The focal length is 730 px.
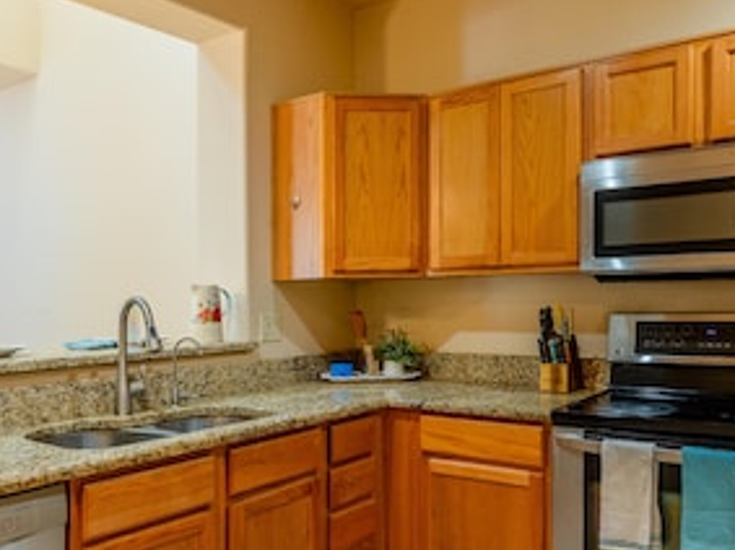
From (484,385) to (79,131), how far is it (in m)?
2.68

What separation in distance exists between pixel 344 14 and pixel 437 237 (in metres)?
1.33

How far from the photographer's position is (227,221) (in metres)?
3.17

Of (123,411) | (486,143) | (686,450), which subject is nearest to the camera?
(686,450)

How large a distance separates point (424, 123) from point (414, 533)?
1689 millimetres

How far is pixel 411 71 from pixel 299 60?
20.7 inches

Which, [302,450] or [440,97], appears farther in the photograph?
[440,97]

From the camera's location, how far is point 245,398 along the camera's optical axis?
113 inches

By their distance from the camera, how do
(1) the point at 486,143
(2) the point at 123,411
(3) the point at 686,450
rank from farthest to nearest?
(1) the point at 486,143, (2) the point at 123,411, (3) the point at 686,450

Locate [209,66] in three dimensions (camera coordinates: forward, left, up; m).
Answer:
(3.24, 0.68, 0.89)

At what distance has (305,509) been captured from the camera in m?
2.37

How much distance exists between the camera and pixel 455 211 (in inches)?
120

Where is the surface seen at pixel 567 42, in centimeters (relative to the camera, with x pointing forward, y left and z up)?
(307, -81, 93)

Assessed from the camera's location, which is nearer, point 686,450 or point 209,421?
point 686,450

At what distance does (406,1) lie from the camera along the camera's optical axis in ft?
11.7

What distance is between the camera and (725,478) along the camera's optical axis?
1971 millimetres

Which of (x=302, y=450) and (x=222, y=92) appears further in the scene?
(x=222, y=92)

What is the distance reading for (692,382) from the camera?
2622 millimetres

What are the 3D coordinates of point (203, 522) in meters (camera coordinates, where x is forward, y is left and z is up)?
(2.01, 0.47, -0.71)

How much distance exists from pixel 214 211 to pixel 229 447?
4.51 ft

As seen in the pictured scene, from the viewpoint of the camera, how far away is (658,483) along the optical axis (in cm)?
210

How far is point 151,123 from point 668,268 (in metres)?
2.60

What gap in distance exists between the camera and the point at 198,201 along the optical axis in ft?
10.8
